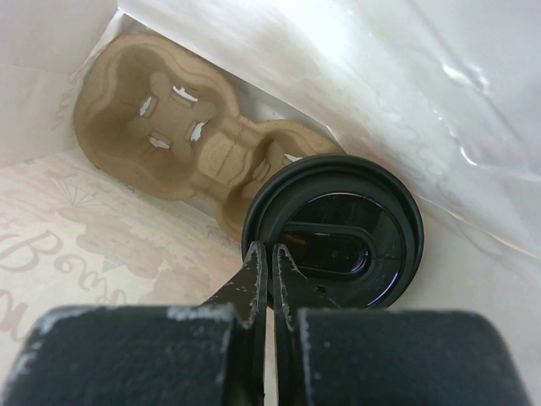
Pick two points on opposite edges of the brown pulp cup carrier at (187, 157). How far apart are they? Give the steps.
Actual size ≈ 9.4 cm
Opposite edges: (162, 199), (232, 87)
Size in pixels = √((232 - 162)² + (199 - 87)²) = 132 px
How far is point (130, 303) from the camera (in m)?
0.147
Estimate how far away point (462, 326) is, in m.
0.033
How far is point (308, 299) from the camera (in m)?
0.084
